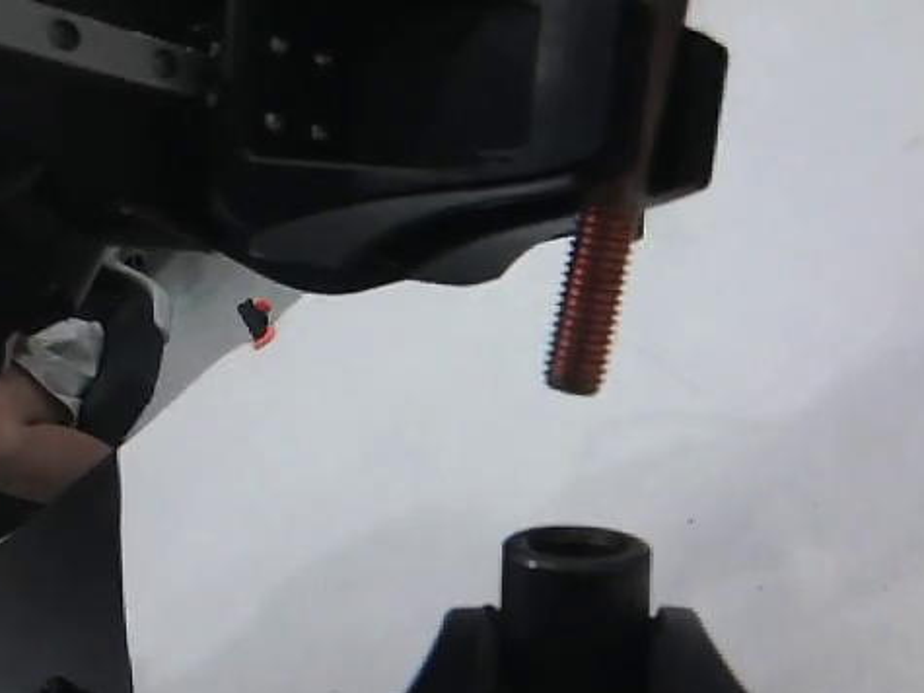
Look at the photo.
(1) Could you tell me how long the bolt @ (x=584, y=335) is in the real world (cm)?
Solution: ~2.5 centimeters
(2) Along the viewing direction, how far away is the bolt @ (x=584, y=335) (cm)?
Solution: ~12.8 centimeters
